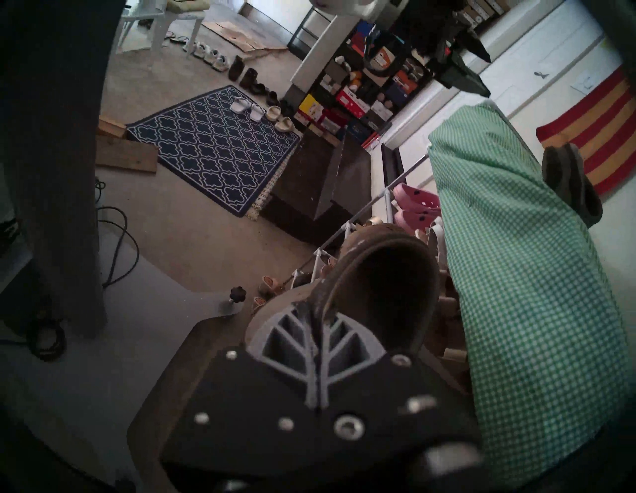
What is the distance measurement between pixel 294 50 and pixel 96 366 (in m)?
4.295

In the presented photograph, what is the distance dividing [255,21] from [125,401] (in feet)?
15.659

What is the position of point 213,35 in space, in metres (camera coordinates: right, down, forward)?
(-1.099, -2.228, 2.238)

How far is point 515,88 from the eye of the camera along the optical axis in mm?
899

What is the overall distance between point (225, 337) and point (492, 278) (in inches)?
34.70

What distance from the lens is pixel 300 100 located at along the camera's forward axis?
2096 mm

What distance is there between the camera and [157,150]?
1.104 meters

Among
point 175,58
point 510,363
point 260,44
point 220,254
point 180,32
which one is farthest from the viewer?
point 260,44

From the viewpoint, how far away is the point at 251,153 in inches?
62.23

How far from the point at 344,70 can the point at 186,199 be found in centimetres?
160.6

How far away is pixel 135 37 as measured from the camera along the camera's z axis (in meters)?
1.393

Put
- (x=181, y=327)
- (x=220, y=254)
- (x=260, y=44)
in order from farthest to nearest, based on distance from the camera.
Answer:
(x=260, y=44) → (x=220, y=254) → (x=181, y=327)

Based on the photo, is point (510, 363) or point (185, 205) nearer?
point (510, 363)

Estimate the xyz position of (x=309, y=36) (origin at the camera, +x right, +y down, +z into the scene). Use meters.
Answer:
(-0.070, -2.982, 3.138)

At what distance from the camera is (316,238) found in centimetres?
140.0

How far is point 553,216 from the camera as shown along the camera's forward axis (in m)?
0.220

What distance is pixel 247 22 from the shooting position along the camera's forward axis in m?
3.258

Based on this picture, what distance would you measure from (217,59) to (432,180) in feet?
6.811

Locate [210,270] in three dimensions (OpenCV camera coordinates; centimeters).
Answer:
(-43.4, 12.3, 99.0)

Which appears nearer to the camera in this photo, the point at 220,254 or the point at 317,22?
the point at 220,254

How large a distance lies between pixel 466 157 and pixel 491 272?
0.734 feet

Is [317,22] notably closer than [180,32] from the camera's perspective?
No

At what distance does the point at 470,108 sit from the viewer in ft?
1.539
